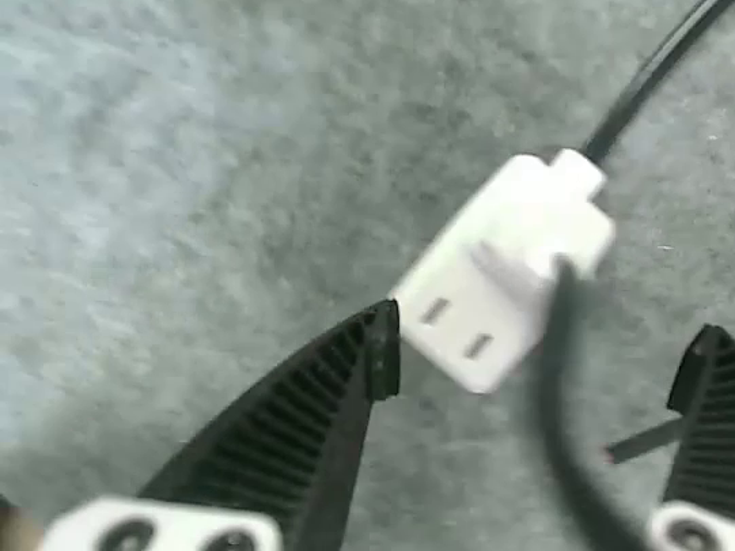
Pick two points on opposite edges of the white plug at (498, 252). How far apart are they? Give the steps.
Real size ~ 2.7 cm
Edge pixels: (455, 216), (547, 292)
Apparent size = sqrt((547 - 455)**2 + (292 - 216)**2) = 119 px
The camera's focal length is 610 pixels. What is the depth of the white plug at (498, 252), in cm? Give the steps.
Distance = focal length * real size / apparent size = 610 * 2.7 / 119 = 13.8 cm
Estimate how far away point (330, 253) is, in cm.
15.6
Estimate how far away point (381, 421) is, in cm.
16.0
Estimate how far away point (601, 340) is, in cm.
15.4
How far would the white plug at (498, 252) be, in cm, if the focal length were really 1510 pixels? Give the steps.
Distance = focal length * real size / apparent size = 1510 * 2.7 / 119 = 34.3 cm
